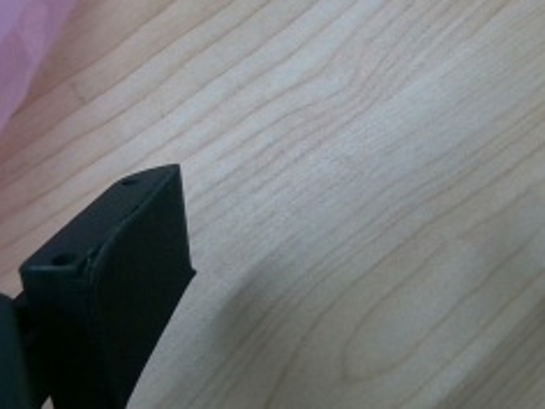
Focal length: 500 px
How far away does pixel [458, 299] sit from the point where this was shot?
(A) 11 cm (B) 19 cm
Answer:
A
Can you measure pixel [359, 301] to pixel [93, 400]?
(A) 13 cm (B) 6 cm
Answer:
B
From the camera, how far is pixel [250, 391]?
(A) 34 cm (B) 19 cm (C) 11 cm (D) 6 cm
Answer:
C
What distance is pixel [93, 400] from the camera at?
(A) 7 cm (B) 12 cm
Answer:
A
